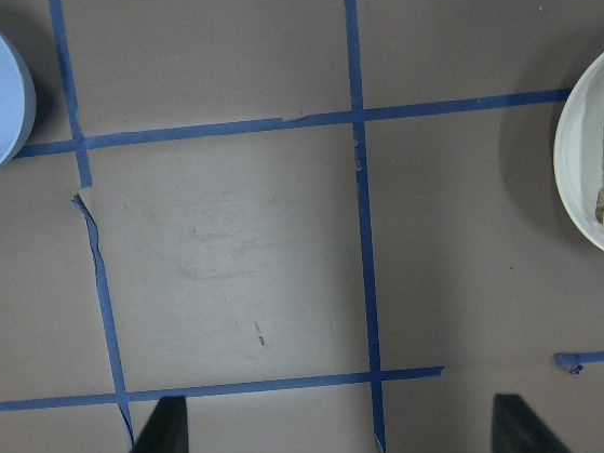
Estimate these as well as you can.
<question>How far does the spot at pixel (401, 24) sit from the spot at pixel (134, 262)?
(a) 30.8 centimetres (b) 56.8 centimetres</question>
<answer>a</answer>
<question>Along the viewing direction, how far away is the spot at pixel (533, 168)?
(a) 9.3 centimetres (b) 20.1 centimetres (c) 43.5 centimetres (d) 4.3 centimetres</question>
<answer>c</answer>
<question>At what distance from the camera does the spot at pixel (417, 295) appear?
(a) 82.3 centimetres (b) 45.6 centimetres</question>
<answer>b</answer>
